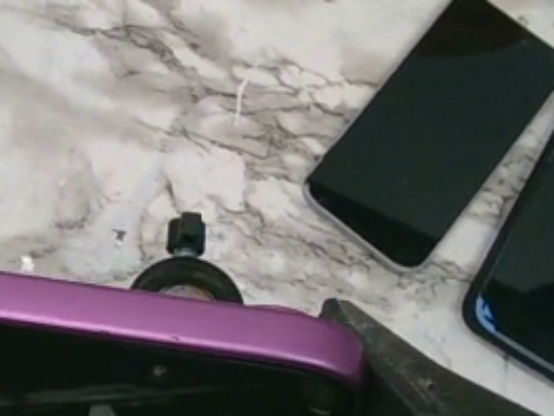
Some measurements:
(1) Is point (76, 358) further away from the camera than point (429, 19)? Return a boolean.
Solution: false
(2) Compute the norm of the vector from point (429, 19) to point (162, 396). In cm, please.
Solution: 37.6 cm
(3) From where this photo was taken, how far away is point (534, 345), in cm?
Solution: 40.7 cm
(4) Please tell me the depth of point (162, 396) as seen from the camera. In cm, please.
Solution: 11.1 cm
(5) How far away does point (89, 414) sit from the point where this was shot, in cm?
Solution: 11.6 cm
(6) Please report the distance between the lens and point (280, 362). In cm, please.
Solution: 10.4 cm
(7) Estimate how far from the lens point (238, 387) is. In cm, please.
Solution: 10.8 cm
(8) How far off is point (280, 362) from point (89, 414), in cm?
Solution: 3.1 cm
